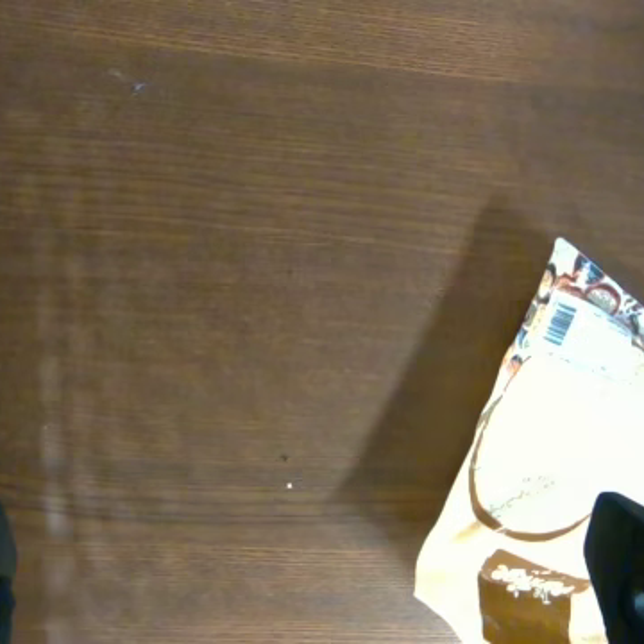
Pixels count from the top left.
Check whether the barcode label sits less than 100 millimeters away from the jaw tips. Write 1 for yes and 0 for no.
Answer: 0
